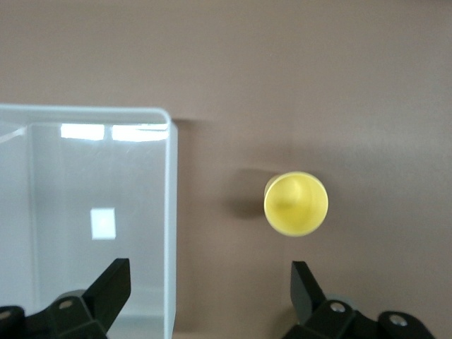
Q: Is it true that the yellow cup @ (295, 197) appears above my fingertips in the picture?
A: Yes
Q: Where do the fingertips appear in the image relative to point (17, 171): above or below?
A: Below
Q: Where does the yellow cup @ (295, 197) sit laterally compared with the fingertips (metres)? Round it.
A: Right by 0.11m
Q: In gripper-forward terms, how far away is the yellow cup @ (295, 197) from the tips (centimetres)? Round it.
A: About 24cm
